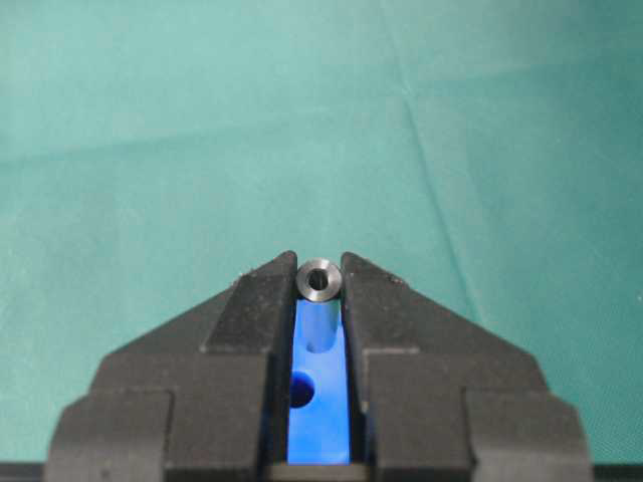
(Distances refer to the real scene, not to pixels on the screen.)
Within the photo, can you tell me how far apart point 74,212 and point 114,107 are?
6.7cm

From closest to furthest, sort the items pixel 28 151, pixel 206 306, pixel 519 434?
pixel 519 434 → pixel 206 306 → pixel 28 151

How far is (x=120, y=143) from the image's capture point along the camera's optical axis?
34.7cm

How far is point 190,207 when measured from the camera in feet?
1.073

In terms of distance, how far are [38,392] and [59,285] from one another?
51mm

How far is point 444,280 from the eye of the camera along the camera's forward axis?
30.3cm

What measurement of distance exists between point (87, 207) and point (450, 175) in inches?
7.23

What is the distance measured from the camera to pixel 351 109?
1.154 ft

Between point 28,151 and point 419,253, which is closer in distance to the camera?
point 419,253

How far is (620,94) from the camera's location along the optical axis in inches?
13.76

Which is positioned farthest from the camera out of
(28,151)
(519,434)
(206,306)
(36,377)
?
(28,151)

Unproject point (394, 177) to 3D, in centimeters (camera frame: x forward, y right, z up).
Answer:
(33.1, 3.9, 3.7)

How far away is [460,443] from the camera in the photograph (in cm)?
7.9

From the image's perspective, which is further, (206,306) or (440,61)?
(440,61)

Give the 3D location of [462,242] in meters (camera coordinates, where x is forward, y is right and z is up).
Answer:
(0.311, 0.069, 0.004)

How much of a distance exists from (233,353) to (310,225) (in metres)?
0.226

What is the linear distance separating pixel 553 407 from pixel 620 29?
1.164 feet

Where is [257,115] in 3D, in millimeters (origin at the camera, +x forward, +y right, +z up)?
(352, -32, 73)

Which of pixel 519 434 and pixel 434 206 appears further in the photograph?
pixel 434 206

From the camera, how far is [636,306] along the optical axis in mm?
292

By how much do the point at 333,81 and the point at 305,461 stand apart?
0.708 ft

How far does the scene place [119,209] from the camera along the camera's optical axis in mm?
328

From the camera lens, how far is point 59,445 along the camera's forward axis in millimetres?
79
